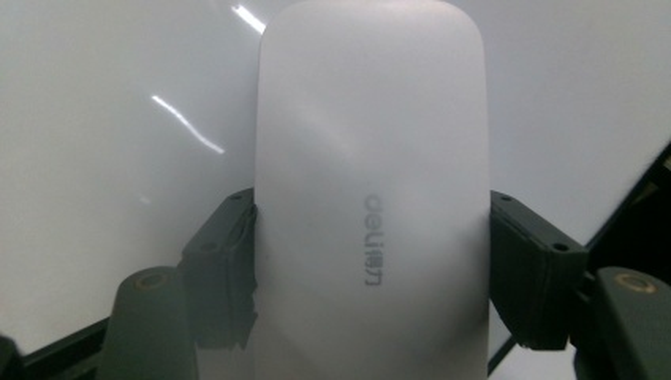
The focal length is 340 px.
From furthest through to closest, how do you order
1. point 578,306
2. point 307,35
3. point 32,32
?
1. point 32,32
2. point 307,35
3. point 578,306

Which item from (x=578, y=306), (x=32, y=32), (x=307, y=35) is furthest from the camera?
(x=32, y=32)

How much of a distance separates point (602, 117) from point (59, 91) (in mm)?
182

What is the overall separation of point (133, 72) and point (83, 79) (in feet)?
0.055

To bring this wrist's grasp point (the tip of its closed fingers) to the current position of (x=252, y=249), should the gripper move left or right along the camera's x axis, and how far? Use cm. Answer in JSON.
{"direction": "left", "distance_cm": 2.9}

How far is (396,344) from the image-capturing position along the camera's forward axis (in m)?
0.085

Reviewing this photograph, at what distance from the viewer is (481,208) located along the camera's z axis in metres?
0.086

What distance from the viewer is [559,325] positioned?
0.231ft

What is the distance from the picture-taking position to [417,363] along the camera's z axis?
0.085 metres

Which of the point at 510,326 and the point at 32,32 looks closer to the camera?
the point at 510,326

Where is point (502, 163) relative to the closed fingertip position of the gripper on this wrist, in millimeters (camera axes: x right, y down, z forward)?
(48, -17, 5)

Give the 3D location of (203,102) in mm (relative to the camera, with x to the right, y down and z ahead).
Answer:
(-44, -30, 116)

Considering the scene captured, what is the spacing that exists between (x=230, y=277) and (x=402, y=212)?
0.043 meters

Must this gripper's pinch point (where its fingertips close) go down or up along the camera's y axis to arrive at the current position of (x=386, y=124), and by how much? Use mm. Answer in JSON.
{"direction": "up", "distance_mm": 25}

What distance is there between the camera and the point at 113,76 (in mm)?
114

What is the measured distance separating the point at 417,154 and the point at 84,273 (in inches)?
4.45

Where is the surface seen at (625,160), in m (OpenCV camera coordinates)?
(0.098, -0.010, 0.115)

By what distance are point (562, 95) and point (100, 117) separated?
0.513 ft

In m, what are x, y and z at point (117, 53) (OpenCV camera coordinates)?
(-0.072, -0.046, 0.114)

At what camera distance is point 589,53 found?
0.381 ft

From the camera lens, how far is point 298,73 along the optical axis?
89 millimetres

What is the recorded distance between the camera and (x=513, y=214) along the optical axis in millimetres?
82

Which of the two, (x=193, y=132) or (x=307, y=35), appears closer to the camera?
(x=307, y=35)

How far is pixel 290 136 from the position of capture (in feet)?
0.287

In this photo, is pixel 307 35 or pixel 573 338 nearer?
pixel 573 338

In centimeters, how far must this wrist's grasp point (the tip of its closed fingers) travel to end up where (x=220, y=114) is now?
5.9

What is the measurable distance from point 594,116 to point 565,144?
14mm
